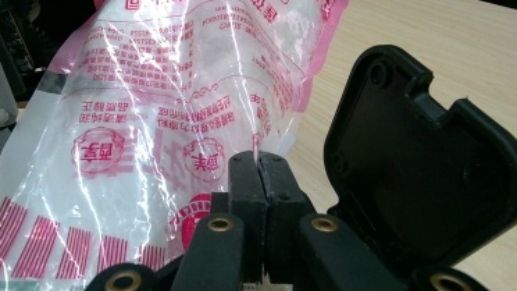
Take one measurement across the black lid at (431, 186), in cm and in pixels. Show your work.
Real span: about 7.2 cm
Edge pixels: (338, 112), (495, 236)
Apparent span = sqrt((495 - 338)^2 + (236 - 112)^2) = 200 px
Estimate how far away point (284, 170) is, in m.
0.104
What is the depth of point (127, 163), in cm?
15.2
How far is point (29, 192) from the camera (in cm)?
14.2
